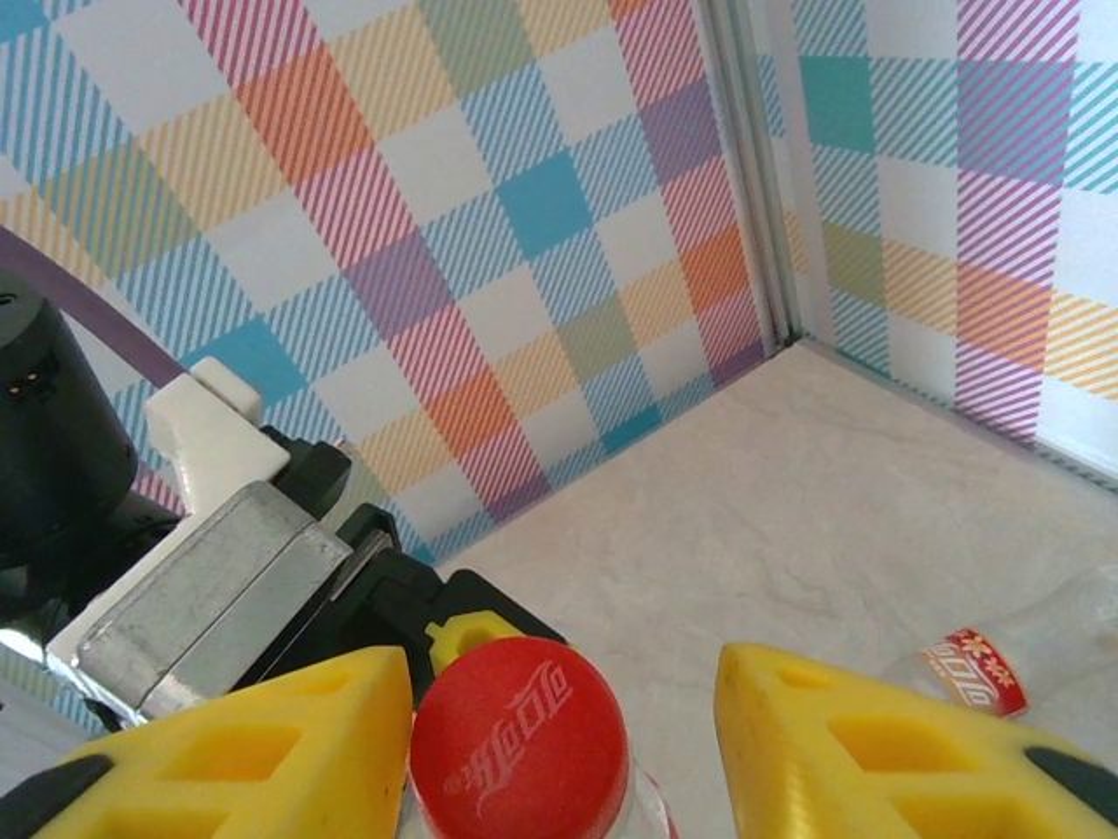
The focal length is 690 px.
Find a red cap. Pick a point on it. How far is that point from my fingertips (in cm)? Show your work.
Where the fingertips would meet: at (561, 680), depth ~ 9.3 cm
Red cap: at (516, 733), depth ~ 8.9 cm
Forward = object depth - fingertip depth = 8.9 - 9.3 = -0.4 cm
Right of the fingertips ~ -0.6 cm
Down from the fingertips ~ 0.5 cm
Total distance = sqrt(forward**2 + right**2 + down**2) = sqrt((-0.4)**2 + (-0.6)**2 + 0.5**2) = 0.9 cm
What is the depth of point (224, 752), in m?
0.070
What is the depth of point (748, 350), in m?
0.934
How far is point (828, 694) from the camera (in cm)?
7.4
